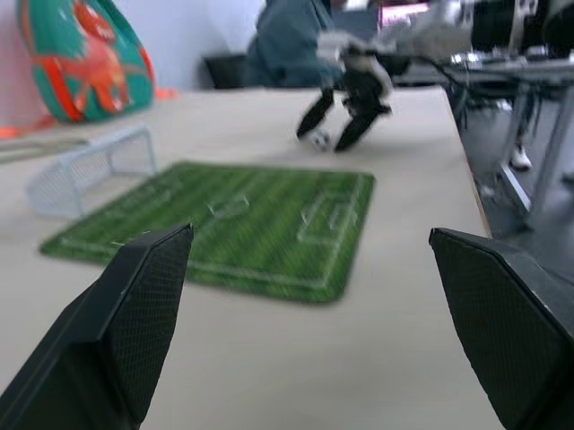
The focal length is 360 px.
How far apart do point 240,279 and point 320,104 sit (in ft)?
1.031

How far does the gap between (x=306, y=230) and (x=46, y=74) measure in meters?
0.619

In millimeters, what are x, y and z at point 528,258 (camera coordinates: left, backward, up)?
(-49, -71, -9)

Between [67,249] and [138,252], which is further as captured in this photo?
[67,249]

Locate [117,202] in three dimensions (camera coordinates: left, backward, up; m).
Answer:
(0.159, -0.330, 0.013)

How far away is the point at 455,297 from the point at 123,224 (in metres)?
0.271

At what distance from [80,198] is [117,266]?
32.7cm

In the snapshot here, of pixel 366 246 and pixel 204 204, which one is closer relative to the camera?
pixel 366 246

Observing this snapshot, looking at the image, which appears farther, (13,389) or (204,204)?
(204,204)

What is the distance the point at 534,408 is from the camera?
0.200 ft

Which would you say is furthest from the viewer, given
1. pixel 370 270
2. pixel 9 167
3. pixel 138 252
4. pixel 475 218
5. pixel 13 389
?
pixel 9 167

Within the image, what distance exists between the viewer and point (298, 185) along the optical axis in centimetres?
34.0

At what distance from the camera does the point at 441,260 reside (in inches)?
3.73

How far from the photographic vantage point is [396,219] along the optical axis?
10.85 inches

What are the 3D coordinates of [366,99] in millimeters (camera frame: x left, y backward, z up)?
(-91, -404, 134)

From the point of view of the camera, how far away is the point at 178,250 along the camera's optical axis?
0.092m

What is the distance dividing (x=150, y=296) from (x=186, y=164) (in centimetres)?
36.7

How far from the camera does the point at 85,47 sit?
2.065 ft

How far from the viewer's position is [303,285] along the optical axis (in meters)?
0.210

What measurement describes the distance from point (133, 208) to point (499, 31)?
395 mm

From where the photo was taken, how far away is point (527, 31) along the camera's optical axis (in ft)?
1.117

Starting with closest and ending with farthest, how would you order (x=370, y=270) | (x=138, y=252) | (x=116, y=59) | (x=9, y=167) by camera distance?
(x=138, y=252) → (x=370, y=270) → (x=9, y=167) → (x=116, y=59)

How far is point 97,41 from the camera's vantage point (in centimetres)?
65.0
